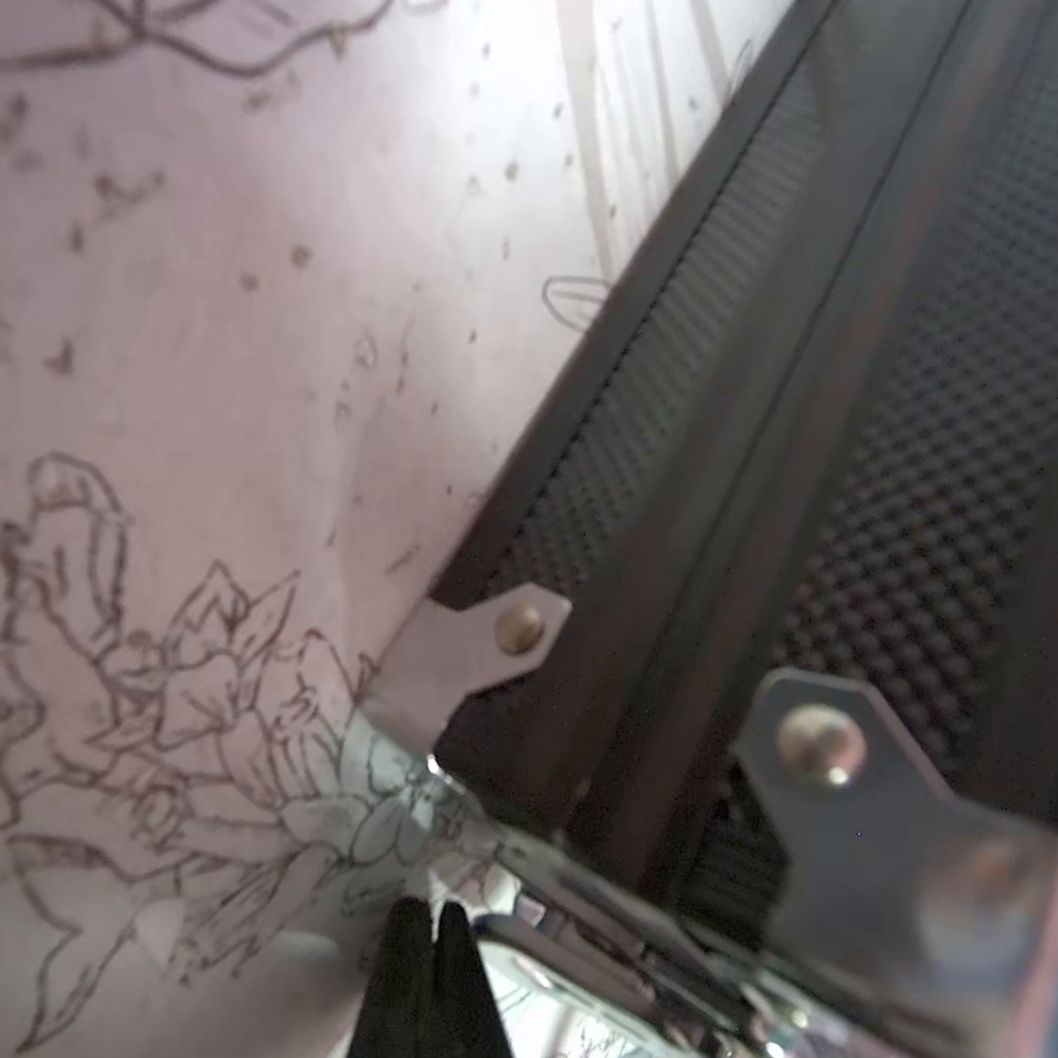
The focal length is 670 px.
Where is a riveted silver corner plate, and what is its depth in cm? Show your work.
Position in the image: (490, 645)
Opposite edges: (371, 721), (540, 585)
Size in pixels = √((540 - 371)² + (721 - 585)²) = 217 px
True size ≈ 2.5 cm
Depth = focal length · true size / size in pixels = 670 · 2.5 / 217 = 7.7 cm
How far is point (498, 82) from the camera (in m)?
0.079
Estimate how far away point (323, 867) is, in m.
0.082
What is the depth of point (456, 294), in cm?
8.0
